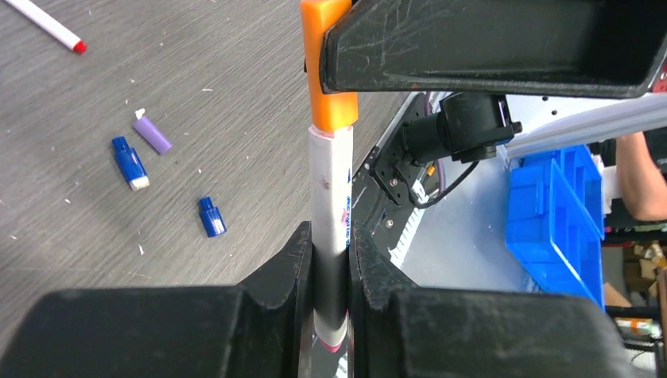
The spot at (487, 28) lies at roughly 0.077 m from the camera.
Relative to the camera, the spot at (639, 330) sits at a depth of 3.038 m.
The 3D distance between the spot at (571, 282) and the spot at (487, 28) comes to 0.781 m.
The photo places the spot at (500, 44) at a depth of 0.080 m.
